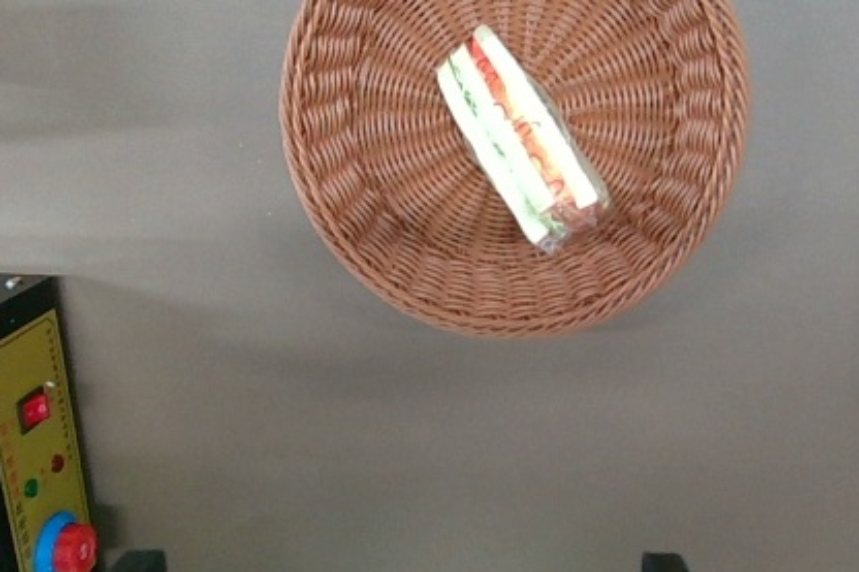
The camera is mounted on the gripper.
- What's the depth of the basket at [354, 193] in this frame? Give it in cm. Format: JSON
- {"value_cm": 55.6}
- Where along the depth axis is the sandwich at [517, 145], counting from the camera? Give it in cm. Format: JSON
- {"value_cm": 47.1}
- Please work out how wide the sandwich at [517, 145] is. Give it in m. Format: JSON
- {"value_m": 0.053}
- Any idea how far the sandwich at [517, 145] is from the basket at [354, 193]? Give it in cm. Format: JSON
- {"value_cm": 13.9}
